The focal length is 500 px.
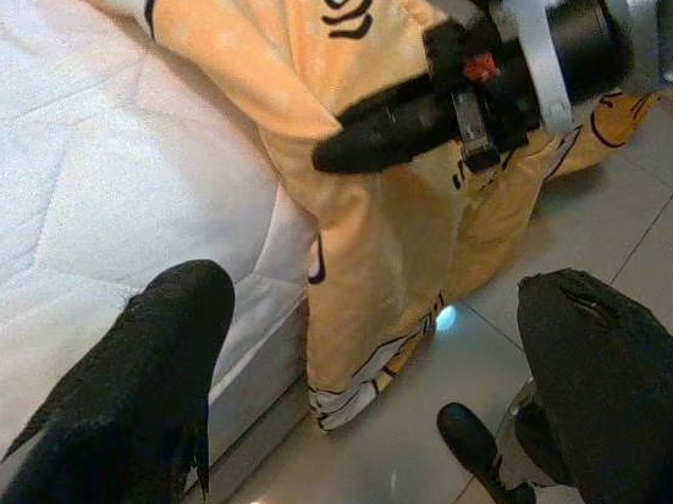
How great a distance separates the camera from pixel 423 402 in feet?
2.62

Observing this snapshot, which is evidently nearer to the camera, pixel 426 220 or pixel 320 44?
pixel 320 44

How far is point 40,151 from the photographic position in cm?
26.4

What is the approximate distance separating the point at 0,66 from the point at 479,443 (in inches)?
28.27

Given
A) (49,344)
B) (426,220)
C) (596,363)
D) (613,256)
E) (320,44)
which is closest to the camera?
(596,363)

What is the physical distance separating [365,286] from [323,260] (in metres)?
0.04

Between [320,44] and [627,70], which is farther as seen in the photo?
[320,44]

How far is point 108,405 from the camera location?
0.06 metres

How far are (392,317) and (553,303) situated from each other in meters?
0.33

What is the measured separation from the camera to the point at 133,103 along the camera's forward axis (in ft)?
0.93

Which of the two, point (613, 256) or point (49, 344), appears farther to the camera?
point (613, 256)

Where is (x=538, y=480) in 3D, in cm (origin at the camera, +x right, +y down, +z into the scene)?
(22.4, 25.4, 55.1)

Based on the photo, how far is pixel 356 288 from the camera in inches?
13.01

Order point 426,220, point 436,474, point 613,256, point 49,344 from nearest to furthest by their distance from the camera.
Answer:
point 49,344, point 426,220, point 436,474, point 613,256

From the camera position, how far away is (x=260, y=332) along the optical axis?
315 millimetres

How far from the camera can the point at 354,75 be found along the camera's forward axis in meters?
0.28

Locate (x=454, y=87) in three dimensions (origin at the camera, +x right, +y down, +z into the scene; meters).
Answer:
(0.047, -0.065, 0.195)

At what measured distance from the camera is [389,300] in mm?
374

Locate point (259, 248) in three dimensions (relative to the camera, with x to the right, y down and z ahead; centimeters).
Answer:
(-4.5, -0.2, 29.4)

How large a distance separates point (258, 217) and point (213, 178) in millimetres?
34

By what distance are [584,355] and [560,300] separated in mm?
12

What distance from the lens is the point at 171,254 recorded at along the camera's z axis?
26.5 centimetres
